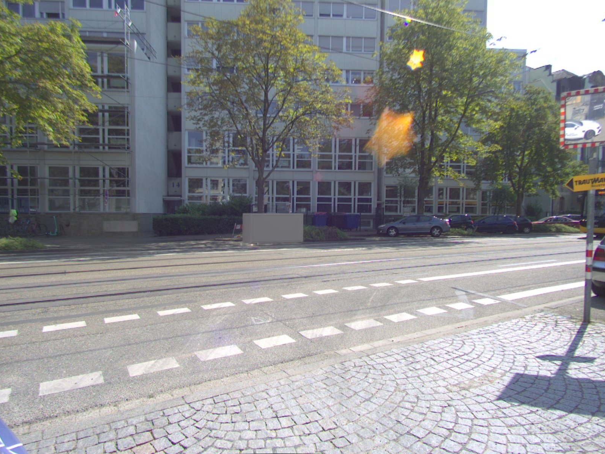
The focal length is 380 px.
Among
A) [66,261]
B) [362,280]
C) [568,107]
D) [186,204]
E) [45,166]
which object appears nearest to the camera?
[568,107]

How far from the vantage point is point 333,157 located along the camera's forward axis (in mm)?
33345

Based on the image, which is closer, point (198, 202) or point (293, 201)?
point (198, 202)

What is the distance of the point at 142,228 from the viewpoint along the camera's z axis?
2467 centimetres

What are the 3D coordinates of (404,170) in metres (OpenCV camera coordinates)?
(8.37, -4.53, 31.72)

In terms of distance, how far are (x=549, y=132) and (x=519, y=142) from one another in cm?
203

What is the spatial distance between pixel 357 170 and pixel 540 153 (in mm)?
15272

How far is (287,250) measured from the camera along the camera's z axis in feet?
47.1

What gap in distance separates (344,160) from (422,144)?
1123cm

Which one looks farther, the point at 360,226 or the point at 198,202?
the point at 360,226

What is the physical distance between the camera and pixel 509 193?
136 feet

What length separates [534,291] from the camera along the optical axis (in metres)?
7.54

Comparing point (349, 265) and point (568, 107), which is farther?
point (349, 265)

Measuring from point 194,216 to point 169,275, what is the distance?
16907mm

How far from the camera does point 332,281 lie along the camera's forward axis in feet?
25.7

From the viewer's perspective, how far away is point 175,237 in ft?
71.7

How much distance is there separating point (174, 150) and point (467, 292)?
2842 cm

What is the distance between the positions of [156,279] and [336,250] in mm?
8243

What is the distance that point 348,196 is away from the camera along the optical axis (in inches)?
1412

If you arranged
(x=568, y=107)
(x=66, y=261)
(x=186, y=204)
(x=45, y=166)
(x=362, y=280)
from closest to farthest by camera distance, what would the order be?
(x=568, y=107), (x=362, y=280), (x=66, y=261), (x=45, y=166), (x=186, y=204)

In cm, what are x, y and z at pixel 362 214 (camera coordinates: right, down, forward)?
(527, -109, 3378)

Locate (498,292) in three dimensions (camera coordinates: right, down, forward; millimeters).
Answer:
(3747, 1214, 7443)

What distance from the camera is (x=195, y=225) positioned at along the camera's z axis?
23.0 m
